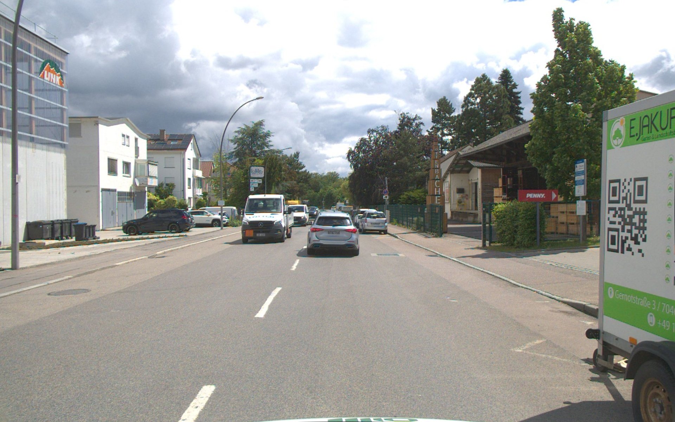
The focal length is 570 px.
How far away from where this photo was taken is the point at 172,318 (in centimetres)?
828

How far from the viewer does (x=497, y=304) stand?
378 inches

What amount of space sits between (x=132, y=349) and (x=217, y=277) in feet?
22.4

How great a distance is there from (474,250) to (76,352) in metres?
17.4

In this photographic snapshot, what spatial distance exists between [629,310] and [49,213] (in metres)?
40.0

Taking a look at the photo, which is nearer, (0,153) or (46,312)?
(46,312)

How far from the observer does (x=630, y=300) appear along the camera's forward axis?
444 cm

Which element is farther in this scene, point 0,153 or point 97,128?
point 97,128

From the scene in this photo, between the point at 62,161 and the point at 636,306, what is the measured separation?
42.0m

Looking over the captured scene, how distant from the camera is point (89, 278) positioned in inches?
556

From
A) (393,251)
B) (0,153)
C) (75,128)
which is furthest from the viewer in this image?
(75,128)

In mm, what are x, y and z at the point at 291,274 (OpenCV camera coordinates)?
(-1236, 1548, 13756)

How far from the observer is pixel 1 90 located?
107ft

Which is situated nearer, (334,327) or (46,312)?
(334,327)

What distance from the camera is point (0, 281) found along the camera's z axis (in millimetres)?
13241

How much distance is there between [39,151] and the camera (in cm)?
3661

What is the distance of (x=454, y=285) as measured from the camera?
12.1 m

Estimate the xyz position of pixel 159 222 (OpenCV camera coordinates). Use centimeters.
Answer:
(-1316, 102, 4058)

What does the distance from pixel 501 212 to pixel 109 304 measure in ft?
54.0

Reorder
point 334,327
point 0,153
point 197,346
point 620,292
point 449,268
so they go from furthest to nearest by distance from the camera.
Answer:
point 0,153 > point 449,268 > point 334,327 > point 197,346 > point 620,292

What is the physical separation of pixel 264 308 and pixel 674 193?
636cm

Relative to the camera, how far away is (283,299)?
989cm

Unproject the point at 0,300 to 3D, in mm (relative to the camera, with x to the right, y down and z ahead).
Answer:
(-6584, 1693, 10910)
